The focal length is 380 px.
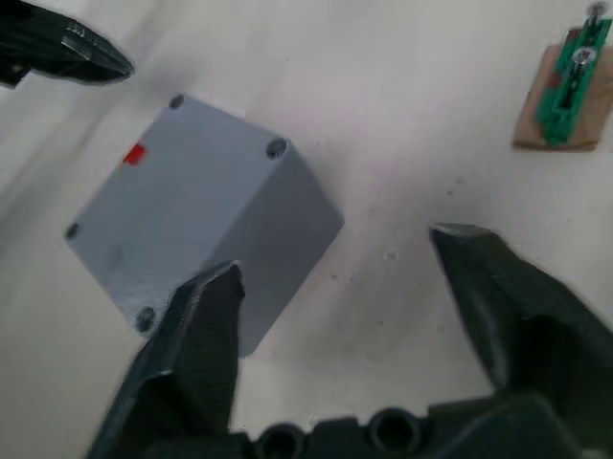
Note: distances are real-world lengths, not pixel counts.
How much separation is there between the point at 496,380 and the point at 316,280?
0.088m

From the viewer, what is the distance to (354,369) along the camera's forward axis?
13.3 cm

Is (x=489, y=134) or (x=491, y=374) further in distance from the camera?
(x=489, y=134)

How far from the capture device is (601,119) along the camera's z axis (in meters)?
0.137

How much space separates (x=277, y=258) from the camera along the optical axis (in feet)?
0.443

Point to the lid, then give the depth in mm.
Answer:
[182, 178], 132 mm

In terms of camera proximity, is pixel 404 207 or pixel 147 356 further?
pixel 404 207

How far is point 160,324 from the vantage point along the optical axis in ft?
0.237

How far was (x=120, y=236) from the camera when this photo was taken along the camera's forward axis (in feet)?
0.434

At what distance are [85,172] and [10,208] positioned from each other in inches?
2.35

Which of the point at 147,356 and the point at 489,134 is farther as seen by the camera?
the point at 489,134

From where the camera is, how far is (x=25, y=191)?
24.4cm

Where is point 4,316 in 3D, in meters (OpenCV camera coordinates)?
(-0.162, 0.048, 0.198)

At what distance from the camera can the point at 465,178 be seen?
0.152m

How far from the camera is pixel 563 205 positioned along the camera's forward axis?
0.135 meters

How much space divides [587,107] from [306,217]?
0.379 feet

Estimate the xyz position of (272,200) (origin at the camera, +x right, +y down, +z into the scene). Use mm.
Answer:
(-11, -9, 121)

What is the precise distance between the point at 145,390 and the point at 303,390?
0.271 feet
